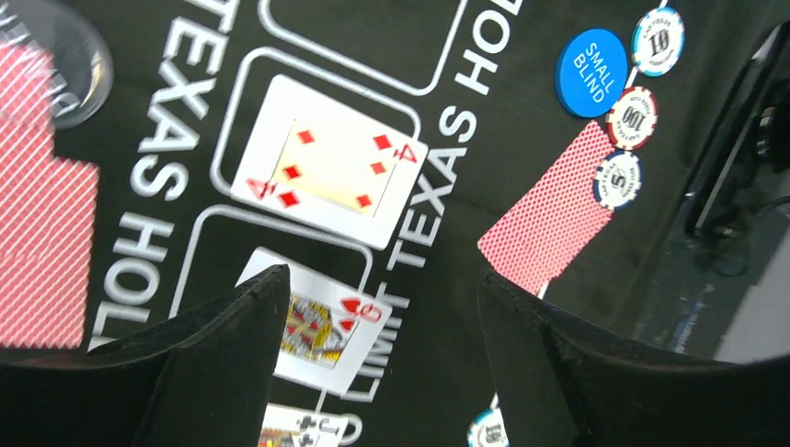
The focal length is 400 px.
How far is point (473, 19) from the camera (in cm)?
21.3
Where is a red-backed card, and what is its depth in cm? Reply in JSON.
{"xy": [541, 233], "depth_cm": 26.2}
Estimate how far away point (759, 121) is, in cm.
28.7
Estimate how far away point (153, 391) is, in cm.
6.4
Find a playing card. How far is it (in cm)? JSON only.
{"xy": [344, 195], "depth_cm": 21.5}
